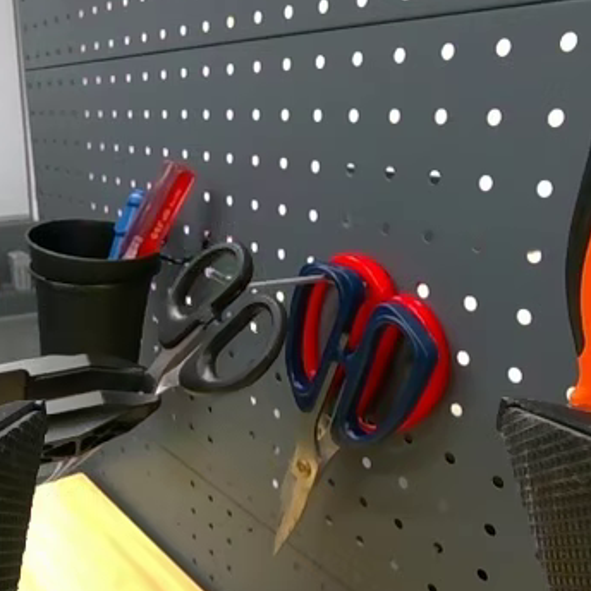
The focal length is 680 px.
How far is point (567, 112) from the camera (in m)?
0.218
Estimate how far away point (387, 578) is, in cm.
33.9
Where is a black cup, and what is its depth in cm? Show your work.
Pixel: (91, 294)
Opposite edges: (35, 283), (146, 294)
Size in pixels = √((146 − 35)² + (294 − 283)²) = 112 px
Real size ≈ 6.2 cm
Depth = focal length × real size ÷ size in pixels = 680 × 6.2 ÷ 112 = 37.6 cm
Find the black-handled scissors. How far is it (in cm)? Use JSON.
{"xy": [194, 337], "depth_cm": 27.4}
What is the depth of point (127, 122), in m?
0.462
